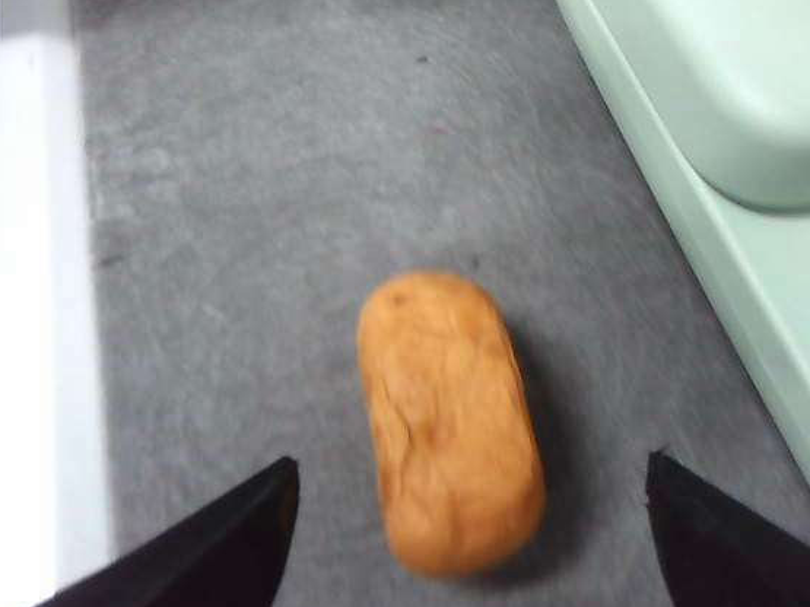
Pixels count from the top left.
1. i wonder if the potato at (461,477) is wider than 100 mm
no
2. Report the longest visible dimension of the potato at (461,477). (in millimetres) No need to be exact. Digits only.
88
